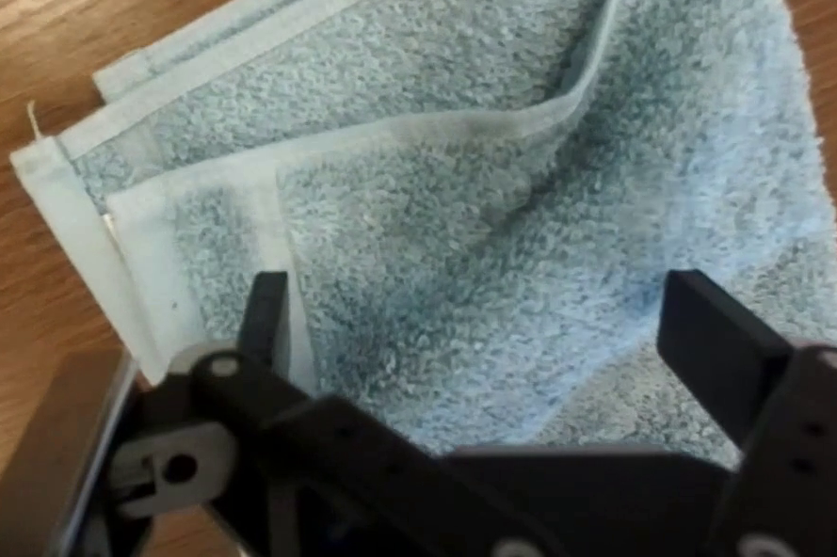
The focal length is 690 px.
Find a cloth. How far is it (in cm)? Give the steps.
Pixel: (482, 125)
Endpoints: (16, 170), (822, 170)
Size in pixels = 822 - 16 = 806 px
True size ≈ 22.1 cm
Distance from the camera = focal length × true size / size in pixels = 690 × 22.1 / 806 = 18.9 cm
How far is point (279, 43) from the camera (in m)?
0.179
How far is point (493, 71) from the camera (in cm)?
18.6
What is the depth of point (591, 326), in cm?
18.8
